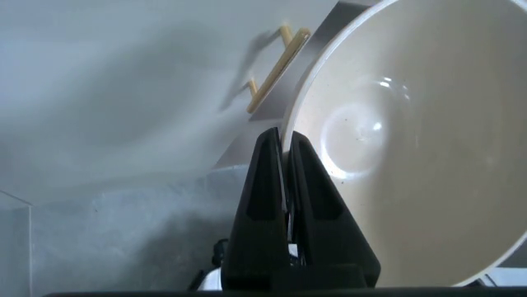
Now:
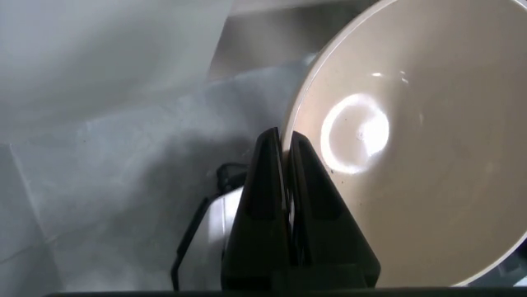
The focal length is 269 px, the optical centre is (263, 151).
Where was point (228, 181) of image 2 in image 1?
[223, 256]
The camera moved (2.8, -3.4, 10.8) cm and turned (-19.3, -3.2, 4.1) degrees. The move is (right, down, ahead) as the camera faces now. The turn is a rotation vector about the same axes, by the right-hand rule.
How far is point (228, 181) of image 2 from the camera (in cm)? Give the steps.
Same point in image 1: (223, 256)
Lens distortion: small
With the camera's turn undone = (223, 256) rotated by (19.3, 3.2, -4.1) degrees = (244, 162)
Shift in y = 162 - 181 = -19 px
Pixels from centre = 162 - 151 = 11 px
Depth = (focal length · move down - pixels from centre · move ahead) / shift = (269 · (-3.4) - 11 · 10.8) / (-19) = (-914.6 - 118.8) / (-19) = -1033.4 / (-19) = 54.4 cm
